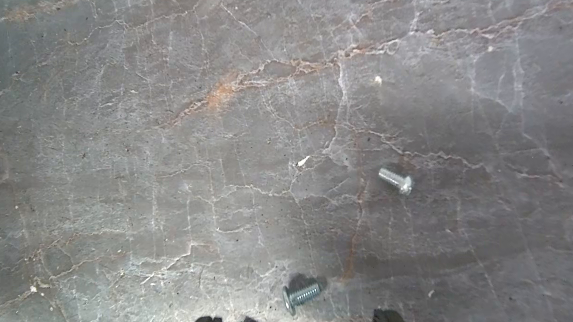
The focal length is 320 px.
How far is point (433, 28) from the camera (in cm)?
13.6
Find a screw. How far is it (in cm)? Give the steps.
Pixel: (402, 182)
Endpoints: (379, 176), (412, 187)
Size in the image = sqrt((412 - 379)^2 + (187 - 176)^2) = 35 px
Actual size ≈ 1.3 cm
Distance = focal length * actual size / size in the image = 320 * 1.3 / 35 = 11.9 cm
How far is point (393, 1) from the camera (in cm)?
14.3
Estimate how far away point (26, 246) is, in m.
0.19
